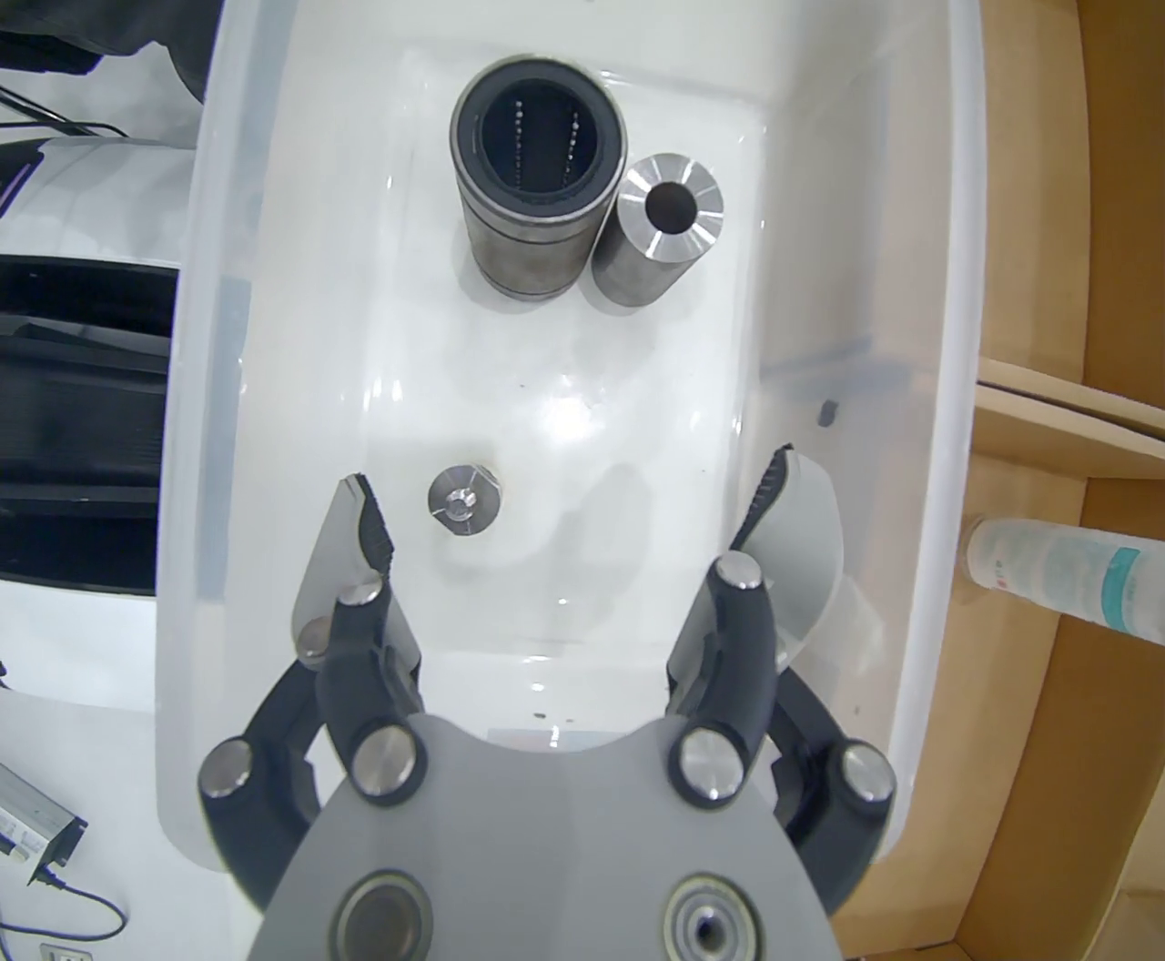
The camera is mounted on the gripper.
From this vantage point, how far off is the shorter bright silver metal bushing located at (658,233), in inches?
5.7 inches
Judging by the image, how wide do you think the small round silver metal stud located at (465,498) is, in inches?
1.0 inches
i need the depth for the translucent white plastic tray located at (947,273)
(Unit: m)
0.110 meters
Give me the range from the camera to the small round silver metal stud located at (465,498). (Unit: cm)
14.6 centimeters
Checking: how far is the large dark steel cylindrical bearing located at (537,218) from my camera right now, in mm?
124 millimeters
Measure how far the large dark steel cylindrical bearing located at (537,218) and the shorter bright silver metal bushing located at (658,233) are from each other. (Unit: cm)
4.6 centimeters
